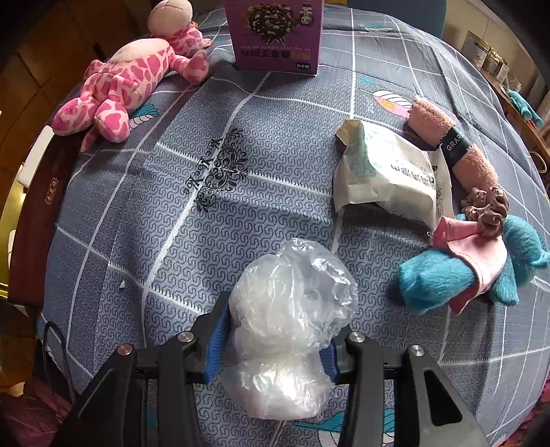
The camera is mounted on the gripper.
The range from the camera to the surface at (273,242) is 13.0 centimeters.
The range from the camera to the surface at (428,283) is 8.4 centimeters.
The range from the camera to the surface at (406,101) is 17.7 centimeters.
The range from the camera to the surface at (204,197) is 14.2 centimeters.
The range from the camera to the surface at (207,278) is 12.1 centimeters.
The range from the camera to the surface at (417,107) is 13.5 centimeters.
